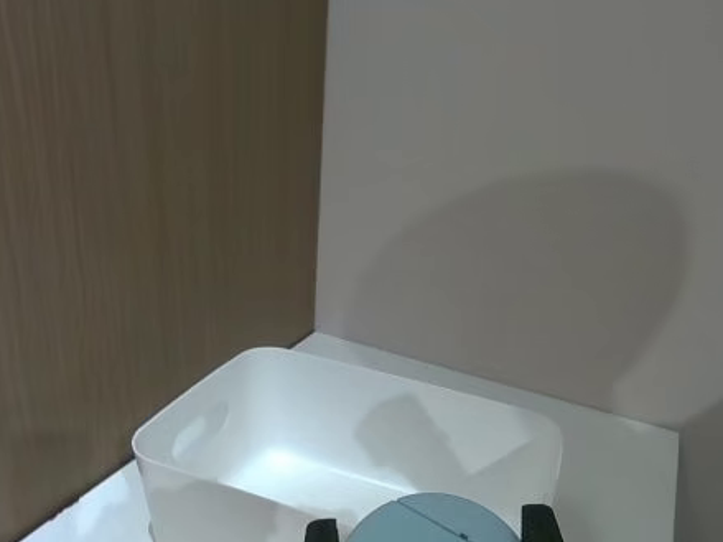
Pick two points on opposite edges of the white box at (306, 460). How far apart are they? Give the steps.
Real span ≈ 29.2 cm
Endpoints: (149, 503), (512, 405)
Span in the image = √((512 − 149)² + (503 − 405)²) = 376 px
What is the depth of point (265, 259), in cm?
76.0
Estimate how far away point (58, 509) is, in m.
0.551
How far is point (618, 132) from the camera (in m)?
0.665
